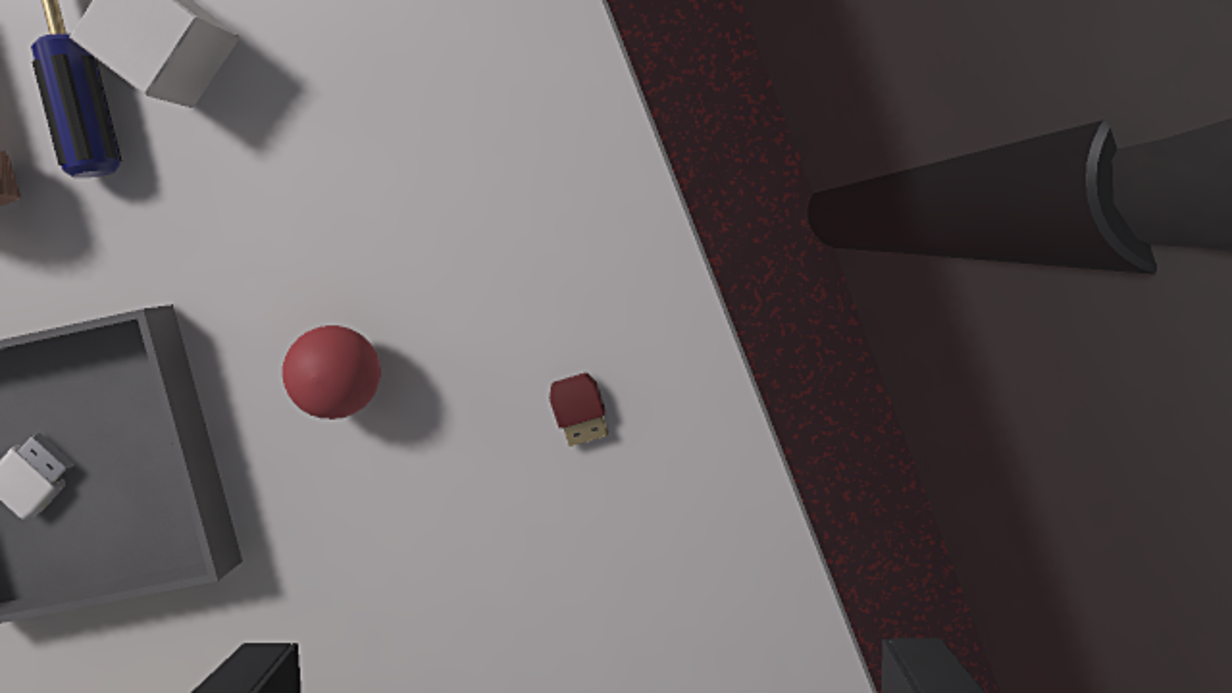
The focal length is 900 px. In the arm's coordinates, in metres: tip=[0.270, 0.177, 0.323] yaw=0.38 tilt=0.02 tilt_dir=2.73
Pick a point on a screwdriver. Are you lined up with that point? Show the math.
Screwdriver: at (74, 101)
Going straight down, the gripper lands at: (632, 386)
Offset right in the picture ≈ -0.242 m
Offset up in the picture ≈ 0.133 m
Picture right, in the arm's axes = (cos(yaw), sin(yaw)) = (cos(0.38), sin(0.38)) = (0.929, 0.371)
Picture up, in the arm's axes = (-sin(yaw), cos(yaw)) = (-0.371, 0.929)
Move = offset right × picture right + offset up × picture up = -0.242 × (0.929, 0.371) + 0.133 × (-0.371, 0.929) = (-0.274, 0.034) m
New position = tip + move = (0.270, 0.177) + (-0.274, 0.034) = (-0.004, 0.211) m
Length of the move = √((-0.274)² + 0.034²) = 0.276 m
Lined up (within 0.02 m)? 0.276 ≥ 0.02, so no
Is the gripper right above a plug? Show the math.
Plug: at (578, 409)
Going straight down, the gripper lands at: (632, 386)
Offset right in the picture ≈ -0.025 m
Offset up in the picture ≈ -0.009 m
Picture right, in the arm's axes = (cos(yaw), sin(yaw)) = (cos(0.38), sin(0.38)) = (0.929, 0.371)
Picture up, in the arm's axes = (-sin(yaw), cos(yaw)) = (-0.371, 0.929)
Move = offset right × picture right + offset up × picture up = -0.025 × (0.929, 0.371) + (-0.009) × (-0.371, 0.929) = (-0.020, -0.018) m
New position = tip + move = (0.270, 0.177) + (-0.020, -0.018) = (0.250, 0.159) m
Length of the move = √((-0.020)² + (-0.018)²) = 0.027 m
Lined up (within 0.02 m)? 0.027 ≥ 0.02, so no
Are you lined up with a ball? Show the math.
Ball: at (332, 372)
Going straight down, the gripper lands at: (632, 386)
Offset right in the picture ≈ -0.128 m
Offset up in the picture ≈ 0.014 m
Picture right, in the arm's axes = (cos(yaw), sin(yaw)) = (cos(0.38), sin(0.38)) = (0.929, 0.371)
Picture up, in the arm's axes = (-sin(yaw), cos(yaw)) = (-0.371, 0.929)
Move = offset right × picture right + offset up × picture up = -0.128 × (0.929, 0.371) + 0.014 × (-0.371, 0.929) = (-0.124, -0.034) m
New position = tip + move = (0.270, 0.177) + (-0.124, -0.034) = (0.146, 0.143) m
Length of the move = √((-0.124)² + (-0.034)²) = 0.129 m
Lined up (within 0.02 m)? 0.129 ≥ 0.02, so no
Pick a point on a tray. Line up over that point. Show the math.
Tray: at (116, 468)
Going straight down, the gripper lands at: (632, 386)
Offset right in the picture ≈ -0.252 m
Offset up in the picture ≈ -0.037 m
Picture right, in the arm's axes = (cos(yaw), sin(yaw)) = (cos(0.38), sin(0.38)) = (0.929, 0.371)
Picture up, in the arm's axes = (-sin(yaw), cos(yaw)) = (-0.371, 0.929)
Move = offset right × picture right + offset up × picture up = -0.252 × (0.929, 0.371) + (-0.037) × (-0.371, 0.929) = (-0.220, -0.128) m
New position = tip + move = (0.270, 0.177) + (-0.220, -0.128) = (0.050, 0.049) m
Length of the move = √((-0.220)² + (-0.128)²) = 0.255 m
Already lined up (within 0.02 m)? 0.255 ≥ 0.02, so no
